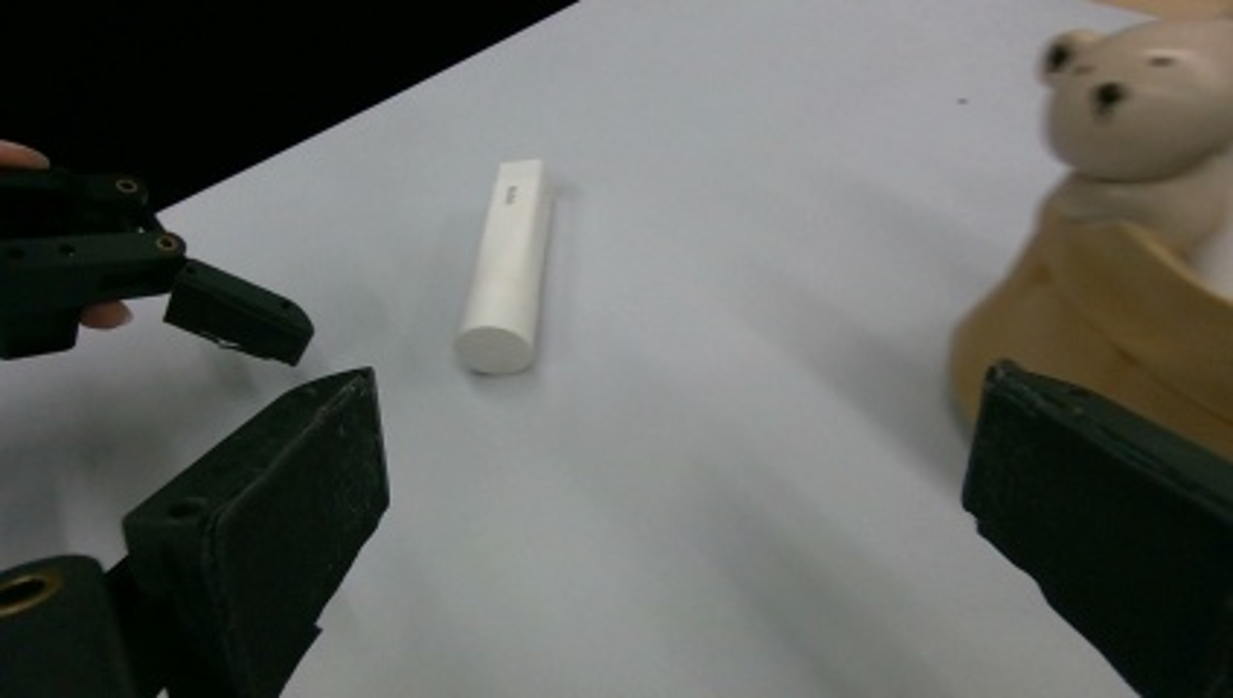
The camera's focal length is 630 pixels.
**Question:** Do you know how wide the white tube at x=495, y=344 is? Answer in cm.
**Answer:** 2.1

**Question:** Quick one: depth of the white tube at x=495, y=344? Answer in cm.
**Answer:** 19.5

